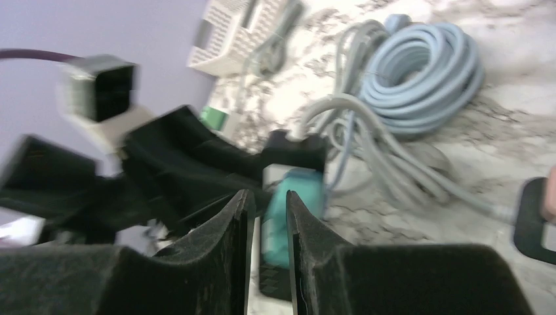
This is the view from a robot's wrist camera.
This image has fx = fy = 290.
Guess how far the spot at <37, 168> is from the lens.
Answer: It's 22 cm away.
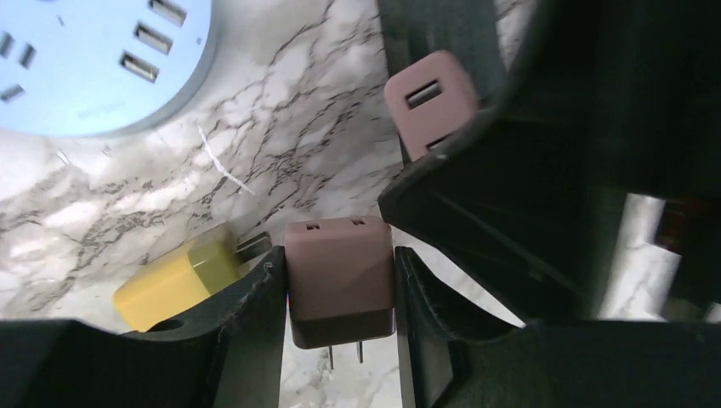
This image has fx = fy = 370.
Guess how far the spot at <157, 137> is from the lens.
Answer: It's 17 cm away.
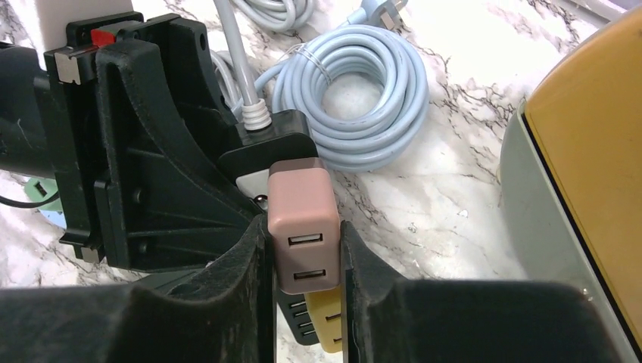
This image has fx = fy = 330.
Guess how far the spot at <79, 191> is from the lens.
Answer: It's 13 cm away.
